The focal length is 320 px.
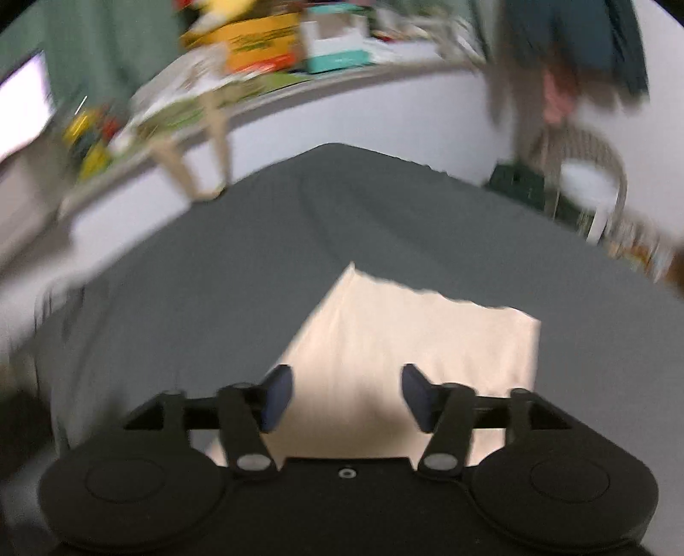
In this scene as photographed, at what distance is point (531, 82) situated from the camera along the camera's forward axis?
911mm

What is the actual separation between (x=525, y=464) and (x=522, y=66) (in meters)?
1.451

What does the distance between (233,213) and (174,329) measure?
23.4 centimetres

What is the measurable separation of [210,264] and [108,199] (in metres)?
0.262

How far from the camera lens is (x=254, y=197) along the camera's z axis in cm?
50.7

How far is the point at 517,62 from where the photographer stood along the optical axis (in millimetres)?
878

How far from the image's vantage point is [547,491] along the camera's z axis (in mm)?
42

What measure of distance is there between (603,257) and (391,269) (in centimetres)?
26.9

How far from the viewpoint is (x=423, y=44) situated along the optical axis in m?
0.682

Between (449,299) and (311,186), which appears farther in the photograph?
(311,186)

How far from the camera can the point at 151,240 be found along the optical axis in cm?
48.3

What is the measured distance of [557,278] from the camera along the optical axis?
0.934 feet

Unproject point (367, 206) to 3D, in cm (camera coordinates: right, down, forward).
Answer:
(3.0, -12.6, 42.3)

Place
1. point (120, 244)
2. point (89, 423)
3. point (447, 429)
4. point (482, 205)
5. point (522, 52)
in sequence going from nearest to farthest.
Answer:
point (447, 429), point (89, 423), point (482, 205), point (120, 244), point (522, 52)

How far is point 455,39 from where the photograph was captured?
27.24 inches

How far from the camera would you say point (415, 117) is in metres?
0.784

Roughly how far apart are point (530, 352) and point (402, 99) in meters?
0.761

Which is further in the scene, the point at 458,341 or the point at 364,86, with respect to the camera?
the point at 364,86

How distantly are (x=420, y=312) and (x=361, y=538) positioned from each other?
25.9cm

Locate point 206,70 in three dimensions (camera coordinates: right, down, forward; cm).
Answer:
(-29.9, -49.0, 50.6)

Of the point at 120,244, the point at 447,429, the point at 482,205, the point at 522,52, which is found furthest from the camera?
the point at 522,52

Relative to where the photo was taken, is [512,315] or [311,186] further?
[311,186]

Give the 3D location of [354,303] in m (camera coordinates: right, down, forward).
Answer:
(0.008, 0.005, 0.308)
